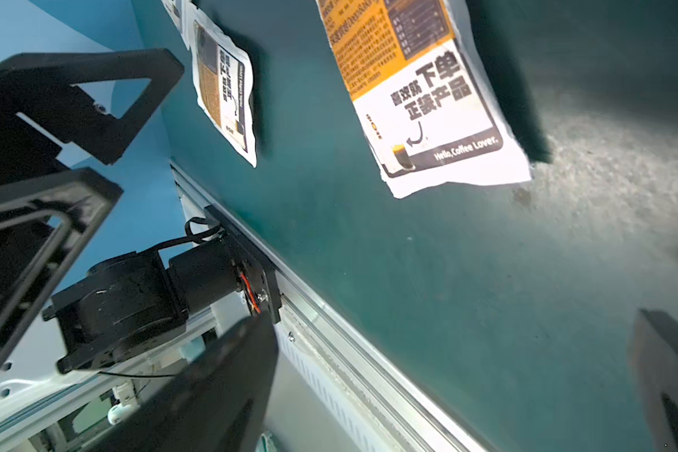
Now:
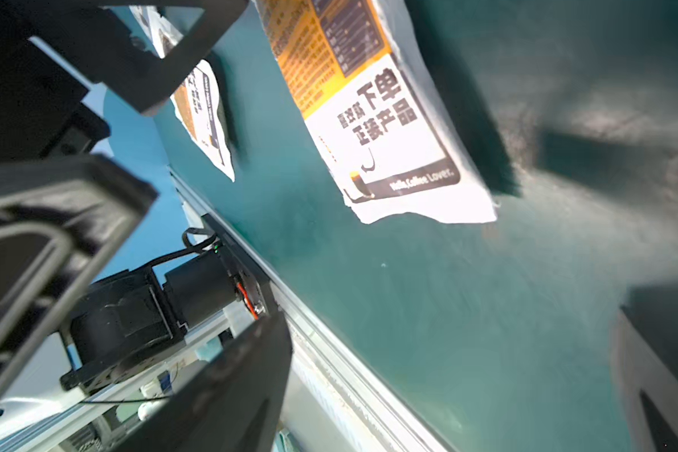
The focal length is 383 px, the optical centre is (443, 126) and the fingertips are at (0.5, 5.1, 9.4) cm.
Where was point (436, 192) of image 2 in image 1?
[478, 159]
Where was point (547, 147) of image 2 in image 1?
[579, 120]
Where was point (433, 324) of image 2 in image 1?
[455, 293]
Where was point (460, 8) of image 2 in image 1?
[514, 6]
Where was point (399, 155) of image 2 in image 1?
[448, 127]
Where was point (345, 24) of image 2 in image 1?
[413, 14]
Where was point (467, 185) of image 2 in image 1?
[509, 150]
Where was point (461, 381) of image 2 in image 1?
[480, 352]
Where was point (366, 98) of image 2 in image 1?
[424, 77]
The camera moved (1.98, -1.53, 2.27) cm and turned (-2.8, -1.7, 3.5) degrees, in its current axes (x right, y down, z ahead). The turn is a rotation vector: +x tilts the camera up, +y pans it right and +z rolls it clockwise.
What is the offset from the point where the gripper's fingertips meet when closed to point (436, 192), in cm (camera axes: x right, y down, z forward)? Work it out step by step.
Match in image 1: (478, 159)
Lens distortion: small
Without the rotation = (478, 159) rotated by (2.8, 1.7, -3.5) degrees = (491, 138)
Disparity in x = 491 − 436 = 55 px
Pixels from centre = 491 − 443 = 48 px
Depth = (focal length × move right − pixels from centre × move ahead) / disparity = (383 × 1.98 − 48 × 2.27) / 55 = (758.34 − 108.96) / 55 = 649.38 / 55 = 11.8 cm
Right of the camera = (x − centre x) × depth / focal length = (436 − 443) × 11.8 / 383 = -0.2 cm
Down from the camera = (y − centre y) × depth / focal length = (192 − 126) × 11.8 / 383 = 2.0 cm
From the fingertips = (right, down, depth) − fingertips = (-0.2, 2.0, 11.8) − (0.5, 5.1, 9.4) = (-0.7, -3.1, 2.4) cm
Between the fingers? no
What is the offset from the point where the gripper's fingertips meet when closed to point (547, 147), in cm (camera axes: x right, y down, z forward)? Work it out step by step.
Match in image 1: (579, 120)
Lens distortion: small
Without the rotation = (579, 120) rotated by (2.8, 1.7, -3.5) degrees = (591, 92)
Disparity in y = 92 − 147 = -55 px
Pixels from centre = 92 − 126 = -34 px
Depth = (focal length × move down − pixels from centre × move ahead) / disparity = (383 × (-1.53) − (-34) × 2.27) / (-55) = (-585.99 − (-77.18)) / (-55) = -508.81 / (-55) = 9.3 cm
Right of the camera = (x − centre x) × depth / focal length = (547 − 443) × 9.3 / 383 = 2.5 cm
Down from the camera = (y − centre y) × depth / focal length = (147 − 126) × 9.3 / 383 = 0.5 cm
From the fingertips = (right, down, depth) − fingertips = (2.5, 0.5, 9.3) − (0.5, 5.1, 9.4) = (2.0, -4.6, -0.1) cm
Between the fingers? no
